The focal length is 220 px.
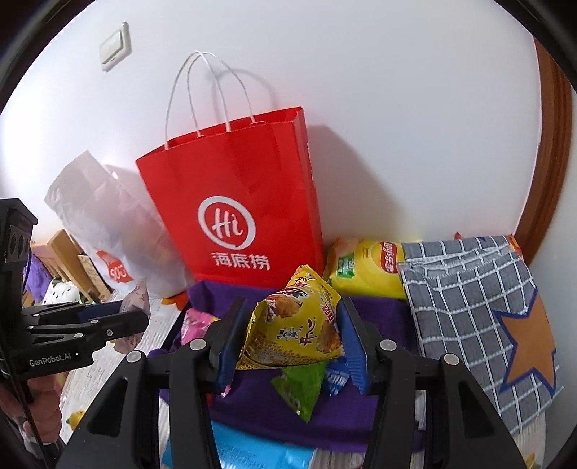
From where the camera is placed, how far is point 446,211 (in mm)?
327

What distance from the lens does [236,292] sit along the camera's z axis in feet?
1.16

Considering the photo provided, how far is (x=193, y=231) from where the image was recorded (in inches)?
11.81

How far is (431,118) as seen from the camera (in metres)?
0.24

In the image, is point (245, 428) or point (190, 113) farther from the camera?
point (190, 113)

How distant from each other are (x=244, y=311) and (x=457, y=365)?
3.90 inches

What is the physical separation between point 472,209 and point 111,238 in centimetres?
63.4

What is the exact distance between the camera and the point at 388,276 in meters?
0.32

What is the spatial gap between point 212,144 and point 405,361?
240 millimetres

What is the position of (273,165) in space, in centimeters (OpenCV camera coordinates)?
(-1.9, -7.9, 21.0)

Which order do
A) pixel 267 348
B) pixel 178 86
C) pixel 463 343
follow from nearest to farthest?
pixel 267 348
pixel 463 343
pixel 178 86

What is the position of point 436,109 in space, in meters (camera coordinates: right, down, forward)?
(0.208, -0.196, 0.227)

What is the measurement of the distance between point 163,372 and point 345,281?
0.955 feet

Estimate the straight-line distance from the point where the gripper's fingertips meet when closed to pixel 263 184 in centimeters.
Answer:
14.5

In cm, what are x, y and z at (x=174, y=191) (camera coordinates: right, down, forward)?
(-15.4, -7.1, 25.6)

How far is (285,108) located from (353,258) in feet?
0.82

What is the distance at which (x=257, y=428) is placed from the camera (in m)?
0.19

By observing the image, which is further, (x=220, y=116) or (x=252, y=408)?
(x=220, y=116)

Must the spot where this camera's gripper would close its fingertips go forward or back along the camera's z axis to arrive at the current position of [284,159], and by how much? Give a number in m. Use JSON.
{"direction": "forward", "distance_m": 0.074}

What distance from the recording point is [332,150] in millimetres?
304

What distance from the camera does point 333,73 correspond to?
0.23m

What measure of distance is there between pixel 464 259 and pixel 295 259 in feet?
0.90

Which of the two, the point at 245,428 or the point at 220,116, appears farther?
the point at 220,116

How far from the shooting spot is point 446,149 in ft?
0.86

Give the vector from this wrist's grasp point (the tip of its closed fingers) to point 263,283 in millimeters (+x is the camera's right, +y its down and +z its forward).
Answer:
(-47, 23, 210)

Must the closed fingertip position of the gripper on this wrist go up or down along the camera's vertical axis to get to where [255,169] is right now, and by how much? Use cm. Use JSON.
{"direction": "up", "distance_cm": 11.4}

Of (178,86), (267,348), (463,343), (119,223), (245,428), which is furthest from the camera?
(119,223)
